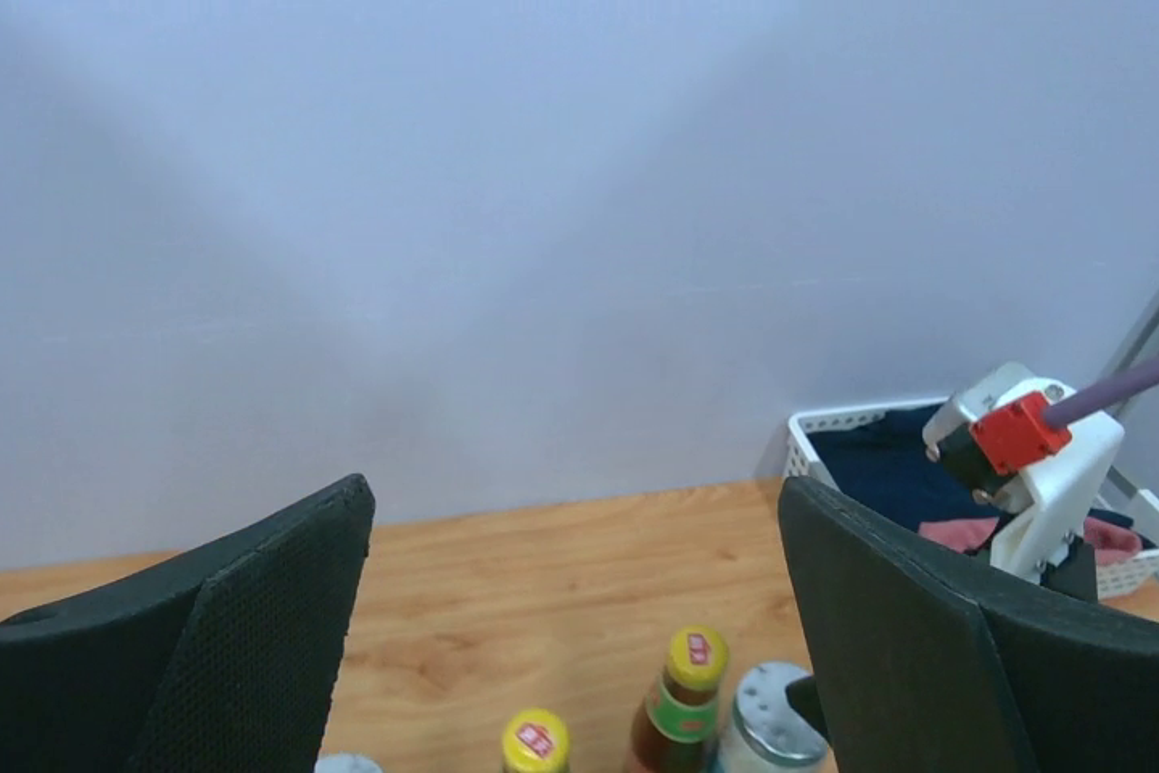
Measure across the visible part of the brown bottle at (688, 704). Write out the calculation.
Actual size ~ 4.0 cm
Edges: (646, 695), (717, 710)
Size in the image = sqrt((717 - 646)**2 + (710 - 695)**2) = 73 px
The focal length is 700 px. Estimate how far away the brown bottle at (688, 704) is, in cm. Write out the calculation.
Distance from the camera = focal length * actual size / size in the image = 700 * 4.0 / 73 = 38.4 cm
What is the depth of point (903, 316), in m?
0.630
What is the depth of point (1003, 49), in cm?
48.8
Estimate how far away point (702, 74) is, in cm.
45.8
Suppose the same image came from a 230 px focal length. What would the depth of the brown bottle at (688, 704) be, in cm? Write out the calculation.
Distance from the camera = focal length * actual size / size in the image = 230 * 4.0 / 73 = 12.6 cm
